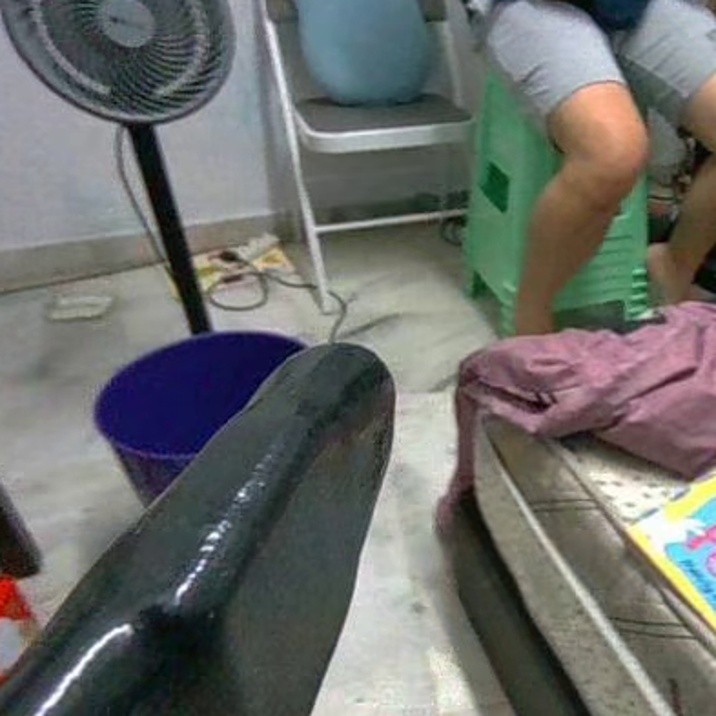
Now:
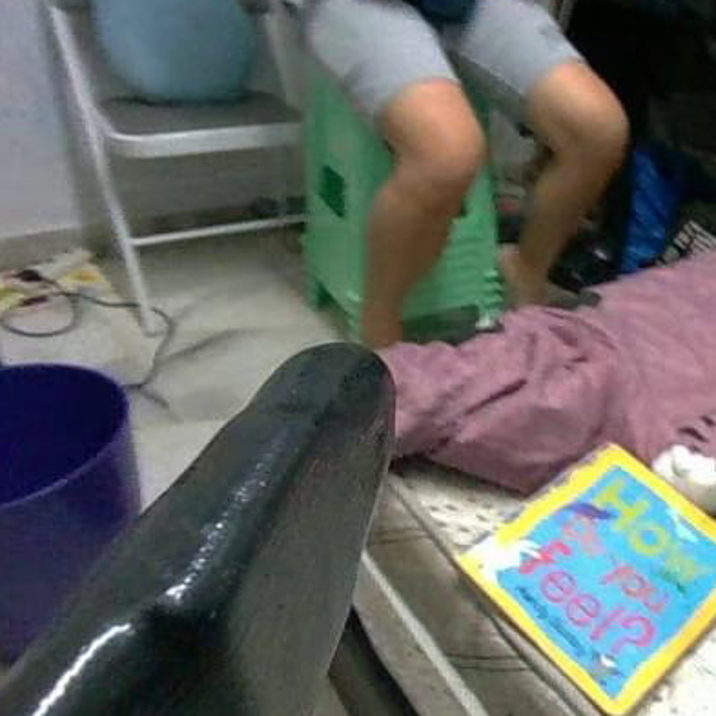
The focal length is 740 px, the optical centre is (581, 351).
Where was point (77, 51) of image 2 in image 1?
[283, 58]
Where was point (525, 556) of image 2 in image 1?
[691, 533]
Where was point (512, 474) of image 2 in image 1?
[678, 457]
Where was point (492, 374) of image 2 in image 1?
[664, 360]
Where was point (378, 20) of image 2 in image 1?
[554, 27]
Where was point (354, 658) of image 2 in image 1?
[510, 616]
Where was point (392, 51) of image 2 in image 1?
[567, 55]
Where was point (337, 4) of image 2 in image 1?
[518, 11]
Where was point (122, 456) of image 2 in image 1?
hidden
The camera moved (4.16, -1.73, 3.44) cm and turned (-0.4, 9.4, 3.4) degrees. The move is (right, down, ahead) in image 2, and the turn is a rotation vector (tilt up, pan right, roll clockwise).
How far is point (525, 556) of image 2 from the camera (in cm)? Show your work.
In image 1: (691, 533)
Lens distortion: small
Corrected for the turn = (691, 533) rotated by (0.4, -9.4, -3.4) degrees = (579, 522)
Disparity in x = 579 - 525 = 54 px
Pixels from centre = 579 - 581 = -2 px
Depth = (focal length * move right - pixels from centre * move ahead) / disparity = (740 * 4.16 - (-2) * 3.44) / 54 = (3078.4 - (-6.88)) / 54 = 3085.28 / 54 = 57.1 cm
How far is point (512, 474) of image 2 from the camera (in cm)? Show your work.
In image 1: (678, 457)
Lens distortion: small
Corrected for the turn = (678, 457) rotated by (0.4, -9.4, -3.4) degrees = (562, 449)
Disparity in x = 562 - 512 = 50 px
Pixels from centre = 562 - 581 = -19 px
Depth = (focal length * move right - pixels from centre * move ahead) / disparity = (740 * 4.16 - (-19) * 3.44) / 50 = (3078.4 - (-65.36)) / 50 = 3143.76 / 50 = 62.9 cm
